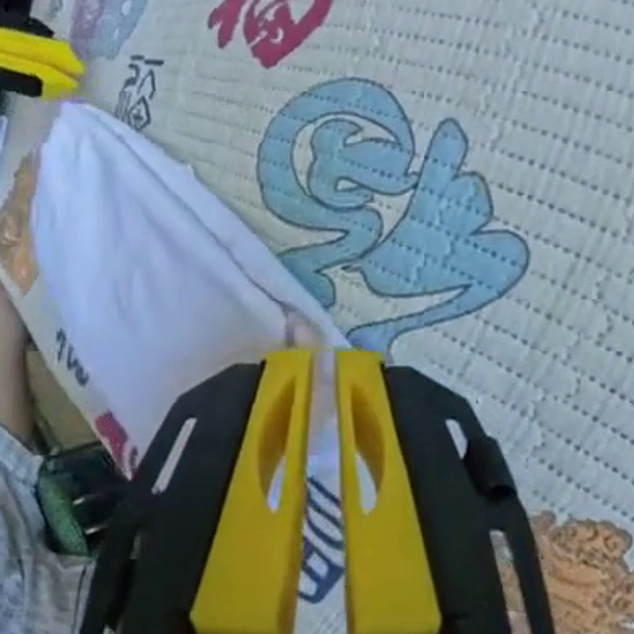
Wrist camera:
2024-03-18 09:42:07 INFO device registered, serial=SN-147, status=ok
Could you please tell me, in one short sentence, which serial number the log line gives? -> The serial number in the log line is SN-147.
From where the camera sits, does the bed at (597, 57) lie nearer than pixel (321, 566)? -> yes
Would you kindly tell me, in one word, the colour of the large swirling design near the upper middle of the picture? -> Blue
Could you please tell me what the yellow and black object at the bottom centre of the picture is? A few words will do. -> A gripper's jaws
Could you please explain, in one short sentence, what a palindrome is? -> A palindrome is a word or phrase that reads the same forwards and backwards.
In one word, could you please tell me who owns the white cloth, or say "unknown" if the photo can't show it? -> Unknown
